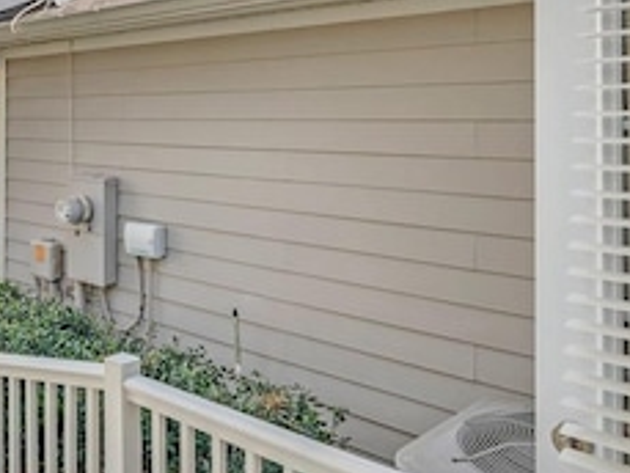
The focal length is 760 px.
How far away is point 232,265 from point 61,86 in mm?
2045

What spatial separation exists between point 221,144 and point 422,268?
54.3 inches

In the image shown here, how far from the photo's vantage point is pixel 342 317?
13.4 feet

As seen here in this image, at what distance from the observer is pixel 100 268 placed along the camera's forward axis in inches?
199

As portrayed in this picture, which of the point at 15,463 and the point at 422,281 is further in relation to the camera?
the point at 422,281

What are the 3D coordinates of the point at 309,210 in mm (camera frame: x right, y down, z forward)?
(-59, -154, 4133)

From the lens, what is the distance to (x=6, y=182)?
581cm

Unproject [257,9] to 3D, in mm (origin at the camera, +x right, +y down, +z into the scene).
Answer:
(-307, -1210, 3951)

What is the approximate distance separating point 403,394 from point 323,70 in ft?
5.31

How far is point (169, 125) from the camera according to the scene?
4705 mm

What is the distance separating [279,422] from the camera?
10.7ft

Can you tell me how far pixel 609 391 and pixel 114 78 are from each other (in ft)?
12.9

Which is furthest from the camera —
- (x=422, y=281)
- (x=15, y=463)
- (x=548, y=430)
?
(x=422, y=281)

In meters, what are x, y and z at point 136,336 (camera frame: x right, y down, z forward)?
(-1.18, 0.64, 4.93)

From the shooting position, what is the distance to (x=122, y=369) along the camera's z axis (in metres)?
2.67

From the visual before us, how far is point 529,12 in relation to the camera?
3.34 meters

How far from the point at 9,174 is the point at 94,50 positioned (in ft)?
4.79

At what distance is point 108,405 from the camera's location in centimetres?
272

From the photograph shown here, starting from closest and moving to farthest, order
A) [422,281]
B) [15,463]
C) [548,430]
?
[548,430] → [15,463] → [422,281]

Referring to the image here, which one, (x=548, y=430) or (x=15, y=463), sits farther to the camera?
(x=15, y=463)

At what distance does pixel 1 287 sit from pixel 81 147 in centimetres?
115

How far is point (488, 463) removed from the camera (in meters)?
2.62
